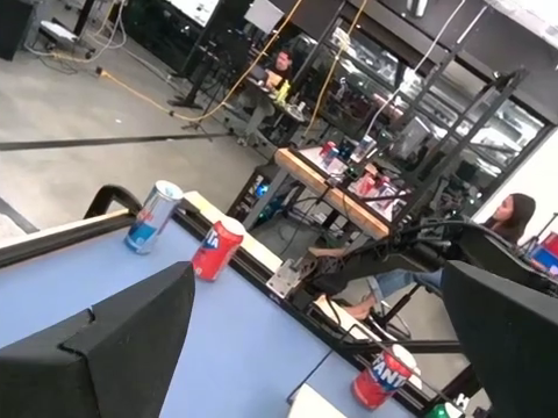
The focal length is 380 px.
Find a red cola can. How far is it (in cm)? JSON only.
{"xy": [381, 379], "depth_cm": 68.7}
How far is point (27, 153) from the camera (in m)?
2.227
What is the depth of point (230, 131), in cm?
523.3
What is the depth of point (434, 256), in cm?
55.2
